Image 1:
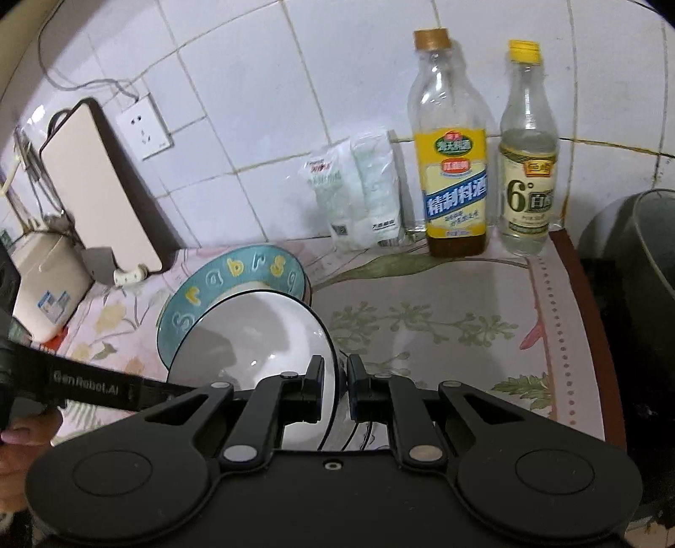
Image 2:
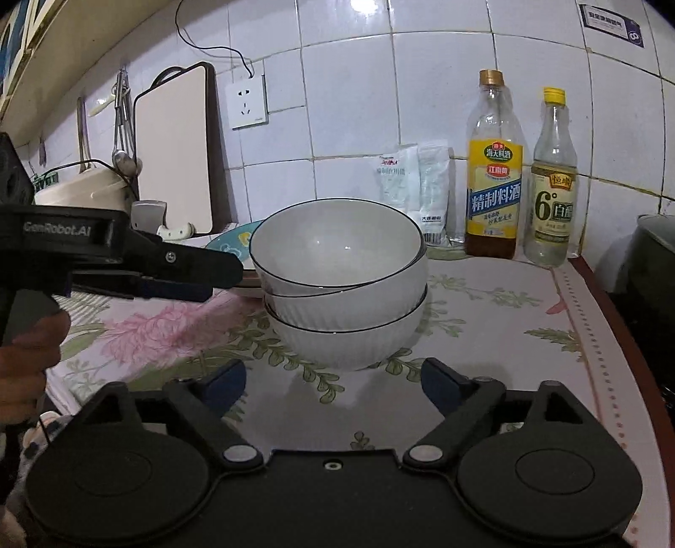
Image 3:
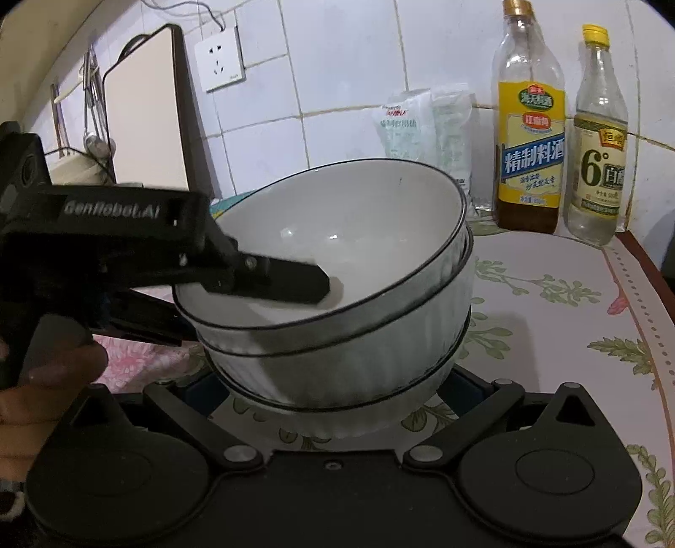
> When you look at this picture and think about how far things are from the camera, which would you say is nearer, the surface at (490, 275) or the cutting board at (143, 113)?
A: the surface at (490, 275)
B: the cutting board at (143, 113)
A: the surface at (490, 275)
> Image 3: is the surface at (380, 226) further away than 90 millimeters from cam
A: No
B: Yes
B: Yes
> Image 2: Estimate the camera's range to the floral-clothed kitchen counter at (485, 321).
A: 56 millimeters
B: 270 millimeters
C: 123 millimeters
B: 270 millimeters
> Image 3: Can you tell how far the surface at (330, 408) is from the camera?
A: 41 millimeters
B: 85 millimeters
B: 85 millimeters
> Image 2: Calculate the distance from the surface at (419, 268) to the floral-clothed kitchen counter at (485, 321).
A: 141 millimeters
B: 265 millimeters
A: 141 millimeters
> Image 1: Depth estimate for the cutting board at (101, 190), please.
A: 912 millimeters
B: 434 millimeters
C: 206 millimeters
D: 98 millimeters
B: 434 millimeters
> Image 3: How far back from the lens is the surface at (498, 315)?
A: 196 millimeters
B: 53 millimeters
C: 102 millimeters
A: 196 millimeters
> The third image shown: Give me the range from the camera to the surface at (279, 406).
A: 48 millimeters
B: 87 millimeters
B: 87 millimeters
